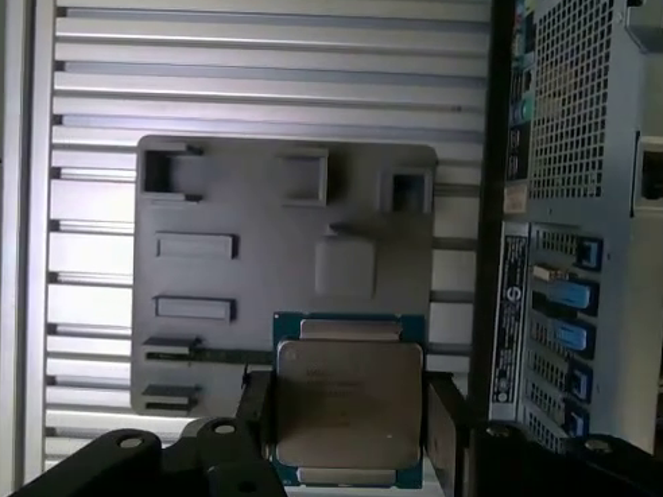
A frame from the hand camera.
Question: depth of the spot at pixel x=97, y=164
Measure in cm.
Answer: 38.7 cm.

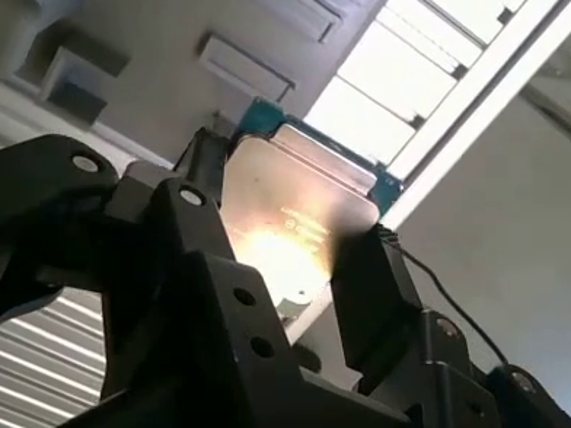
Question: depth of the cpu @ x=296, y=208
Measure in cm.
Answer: 14.5 cm.

